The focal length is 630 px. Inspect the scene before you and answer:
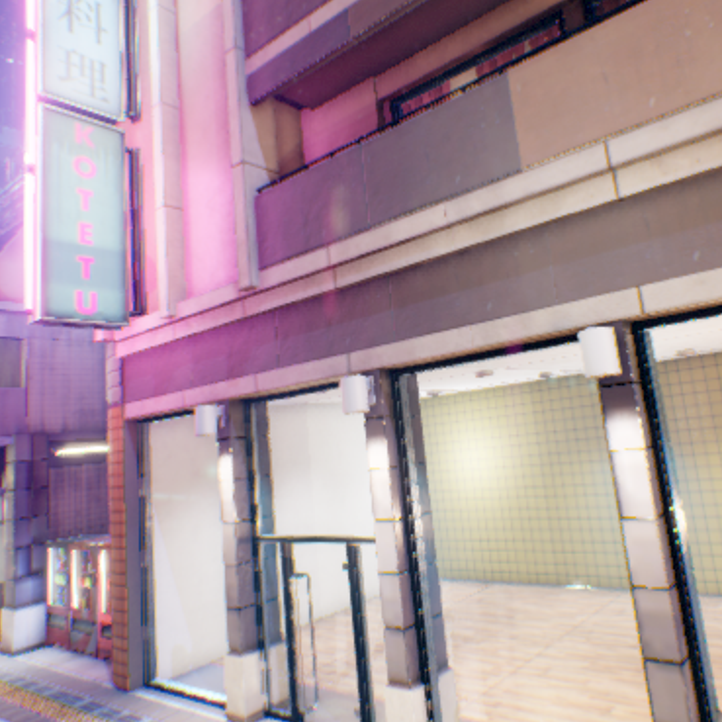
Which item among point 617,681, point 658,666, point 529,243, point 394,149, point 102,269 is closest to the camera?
point 658,666

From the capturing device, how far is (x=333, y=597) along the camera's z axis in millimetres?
13869

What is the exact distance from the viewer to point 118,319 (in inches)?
402

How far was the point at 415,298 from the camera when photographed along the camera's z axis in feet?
22.7

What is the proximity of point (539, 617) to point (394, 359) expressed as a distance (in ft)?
22.9

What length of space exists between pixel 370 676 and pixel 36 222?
27.8 ft

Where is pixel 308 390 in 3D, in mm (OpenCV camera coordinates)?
(-675, 362, 8494)

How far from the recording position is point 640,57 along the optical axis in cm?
506

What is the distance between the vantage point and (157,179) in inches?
396

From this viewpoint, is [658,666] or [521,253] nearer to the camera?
[658,666]

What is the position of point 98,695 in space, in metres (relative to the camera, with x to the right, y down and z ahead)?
(-4.04, 5.17, 10.52)

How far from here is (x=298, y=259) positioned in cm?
796

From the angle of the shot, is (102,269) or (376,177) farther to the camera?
(102,269)

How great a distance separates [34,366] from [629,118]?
13.7m

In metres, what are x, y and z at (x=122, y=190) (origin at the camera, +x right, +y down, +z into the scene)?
(-3.93, -2.87, 10.57)

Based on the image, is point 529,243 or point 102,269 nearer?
point 529,243

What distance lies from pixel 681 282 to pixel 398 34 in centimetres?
521

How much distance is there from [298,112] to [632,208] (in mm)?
6362

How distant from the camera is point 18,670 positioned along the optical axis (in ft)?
41.0

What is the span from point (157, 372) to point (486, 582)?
350 inches

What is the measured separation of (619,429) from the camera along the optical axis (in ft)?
17.7

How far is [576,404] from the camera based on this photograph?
13.3 m

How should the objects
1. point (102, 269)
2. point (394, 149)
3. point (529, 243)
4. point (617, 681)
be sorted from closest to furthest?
point (529, 243)
point (394, 149)
point (617, 681)
point (102, 269)
